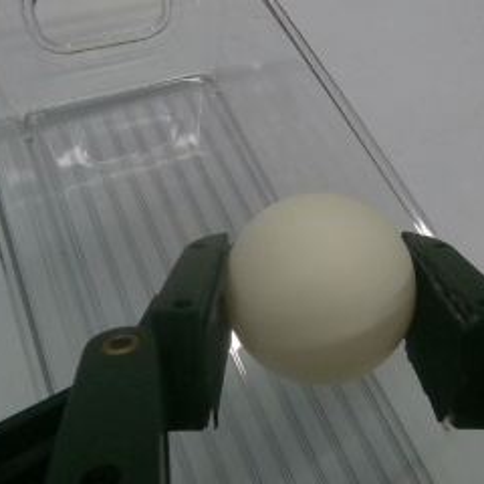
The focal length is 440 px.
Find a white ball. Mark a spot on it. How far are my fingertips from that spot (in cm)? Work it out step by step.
Where the fingertips would meet: at (309, 271), depth ≈ 11.4 cm
White ball: at (289, 317), depth ≈ 8.2 cm
Ahead = object depth - fingertip depth = 8.2 - 11.4 = -3.2 cm
Right of the fingertips ≈ -0.6 cm
Down from the fingertips ≈ 0.7 cm
Total distance = √(ahead² + right² + down²) = √((-3.2)² + (-0.6)² + 0.7²) = 3.3 cm
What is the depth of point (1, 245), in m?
0.170
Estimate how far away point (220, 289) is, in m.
0.088
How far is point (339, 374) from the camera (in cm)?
8.4
